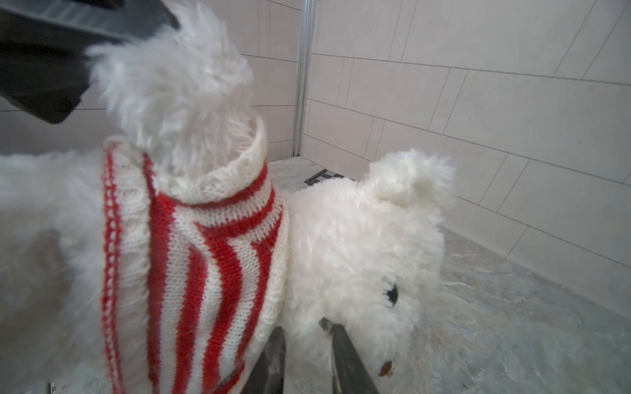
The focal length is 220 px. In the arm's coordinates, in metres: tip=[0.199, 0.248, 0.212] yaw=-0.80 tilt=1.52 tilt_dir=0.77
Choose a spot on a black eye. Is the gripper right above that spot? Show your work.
Black eye: at (393, 293)
Where the gripper would land: (300, 342)
Error right in the image ≈ 0.041 m
Error up in the image ≈ 0.015 m
Image right, in the arm's axes = (cos(yaw), sin(yaw)) = (cos(-0.80), sin(-0.80)) = (0.697, -0.717)
Image up, in the arm's axes = (-sin(yaw), cos(yaw)) = (0.717, 0.697)
Move = error right × image right + error up × image up = 0.041 × (0.697, -0.717) + 0.015 × (0.717, 0.697) = (0.039, -0.019) m
Target = tip + move = (0.199, 0.248) + (0.039, -0.019) = (0.238, 0.229) m
Length of the move = √(0.039² + (-0.019)²) = 0.043 m
Lined up (within 0.02 m)? 0.043 ≥ 0.02, so no
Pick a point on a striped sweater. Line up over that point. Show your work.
Striped sweater: at (196, 251)
Where the gripper would land: (300, 342)
Error right in the image ≈ -0.042 m
Error up in the image ≈ 0.007 m
Image right, in the arm's axes = (cos(yaw), sin(yaw)) = (cos(-0.80), sin(-0.80)) = (0.697, -0.717)
Image up, in the arm's axes = (-sin(yaw), cos(yaw)) = (0.717, 0.697)
Move = error right × image right + error up × image up = -0.042 × (0.697, -0.717) + 0.007 × (0.717, 0.697) = (-0.024, 0.035) m
Target = tip + move = (0.199, 0.248) + (-0.024, 0.035) = (0.175, 0.283) m
Length of the move = √((-0.024)² + 0.035²) = 0.042 m
Lined up to begin with (within 0.02 m)? 0.042 ≥ 0.02, so no
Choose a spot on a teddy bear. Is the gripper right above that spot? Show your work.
Teddy bear: at (163, 257)
Where the gripper would land: (300, 342)
Error right in the image ≈ -0.052 m
Error up in the image ≈ 0.004 m
Image right, in the arm's axes = (cos(yaw), sin(yaw)) = (cos(-0.80), sin(-0.80)) = (0.697, -0.717)
Image up, in the arm's axes = (-sin(yaw), cos(yaw)) = (0.717, 0.697)
Move = error right × image right + error up × image up = -0.052 × (0.697, -0.717) + 0.004 × (0.717, 0.697) = (-0.033, 0.040) m
Target = tip + move = (0.199, 0.248) + (-0.033, 0.040) = (0.166, 0.288) m
Length of the move = √((-0.033)² + 0.040²) = 0.052 m
Lined up (within 0.02 m)? 0.052 ≥ 0.02, so no
